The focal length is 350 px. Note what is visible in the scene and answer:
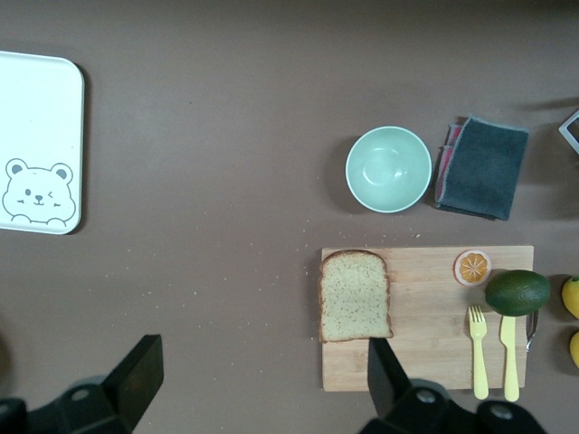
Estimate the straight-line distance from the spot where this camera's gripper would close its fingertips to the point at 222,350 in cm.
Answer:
45.4

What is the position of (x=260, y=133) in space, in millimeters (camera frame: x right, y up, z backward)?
(-48, 130, -535)

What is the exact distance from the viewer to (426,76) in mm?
522

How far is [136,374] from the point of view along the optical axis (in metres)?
0.124

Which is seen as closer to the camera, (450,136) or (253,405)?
(450,136)

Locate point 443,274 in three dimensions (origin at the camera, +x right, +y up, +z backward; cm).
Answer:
(23.7, -8.7, -54.3)

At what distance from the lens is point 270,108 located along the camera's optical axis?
0.530 m

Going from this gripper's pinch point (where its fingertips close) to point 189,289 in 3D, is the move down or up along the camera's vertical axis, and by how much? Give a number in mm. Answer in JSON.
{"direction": "down", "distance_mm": 55}

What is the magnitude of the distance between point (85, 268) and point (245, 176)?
0.302 meters

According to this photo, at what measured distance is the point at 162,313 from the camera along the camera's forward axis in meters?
0.570

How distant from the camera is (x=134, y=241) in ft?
1.828

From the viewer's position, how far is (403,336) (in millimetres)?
557

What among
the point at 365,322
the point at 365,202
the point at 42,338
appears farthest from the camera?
the point at 42,338

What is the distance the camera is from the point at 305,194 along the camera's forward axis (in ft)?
1.789

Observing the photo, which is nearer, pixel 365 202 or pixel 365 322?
pixel 365 202

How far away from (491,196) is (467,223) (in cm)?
5.4

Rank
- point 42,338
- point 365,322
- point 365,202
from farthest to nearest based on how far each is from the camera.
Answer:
point 42,338
point 365,322
point 365,202

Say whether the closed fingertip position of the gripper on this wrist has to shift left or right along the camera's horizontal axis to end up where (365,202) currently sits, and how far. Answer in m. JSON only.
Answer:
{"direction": "right", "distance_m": 0.118}

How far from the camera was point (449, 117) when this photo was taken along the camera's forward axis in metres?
0.528

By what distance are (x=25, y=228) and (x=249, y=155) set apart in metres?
0.378

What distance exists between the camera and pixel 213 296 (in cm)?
56.6

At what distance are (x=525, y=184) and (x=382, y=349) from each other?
1.744 feet

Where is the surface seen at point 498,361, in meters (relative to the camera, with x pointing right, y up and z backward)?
(0.333, -0.230, -0.558)

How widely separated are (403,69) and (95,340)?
2.152ft

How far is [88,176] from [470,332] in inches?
25.51

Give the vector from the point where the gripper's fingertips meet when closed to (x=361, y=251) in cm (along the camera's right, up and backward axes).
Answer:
(11.7, 0.9, -36.7)
